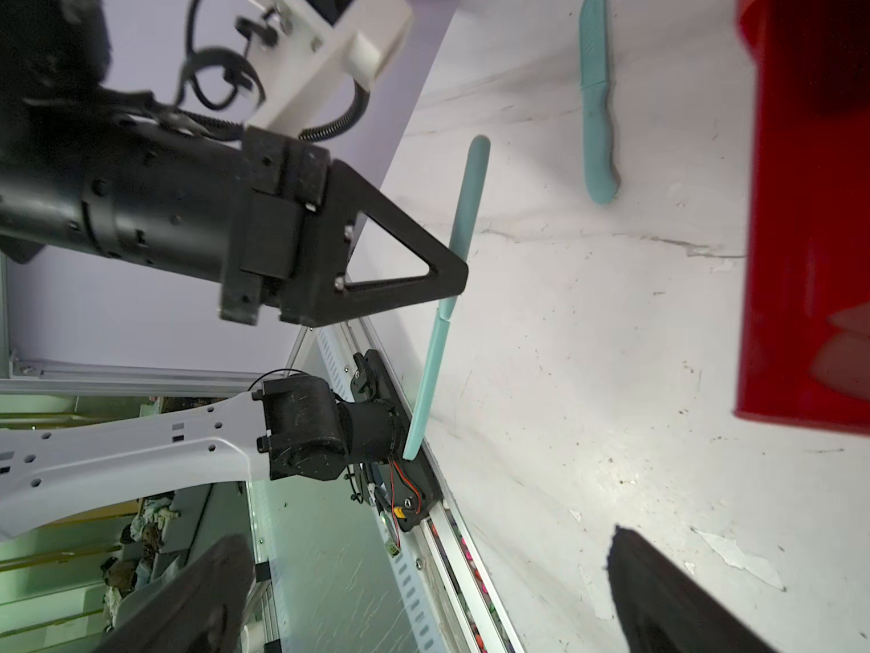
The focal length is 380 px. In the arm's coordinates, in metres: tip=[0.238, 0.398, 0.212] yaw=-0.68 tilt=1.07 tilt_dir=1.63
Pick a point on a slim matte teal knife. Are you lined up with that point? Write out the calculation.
Slim matte teal knife: at (602, 183)
Spot straight below the gripper: (696, 491)
Error right in the picture ≈ -0.027 m
Error up in the picture ≈ 0.189 m
Picture right, in the arm's axes = (cos(yaw), sin(yaw)) = (cos(-0.68), sin(-0.68)) = (0.778, -0.629)
Picture up, in the arm's axes = (-sin(yaw), cos(yaw)) = (0.629, 0.778)
Move = error right · picture right + error up · picture up = -0.027 · (0.778, -0.629) + 0.189 · (0.629, 0.778) = (0.098, 0.164) m
New position = tip + move = (0.238, 0.398) + (0.098, 0.164) = (0.336, 0.562) m
Distance to move = √(0.098² + 0.164²) = 0.191 m
Lined up (within 0.02 m)? 0.191 ≥ 0.02, so no
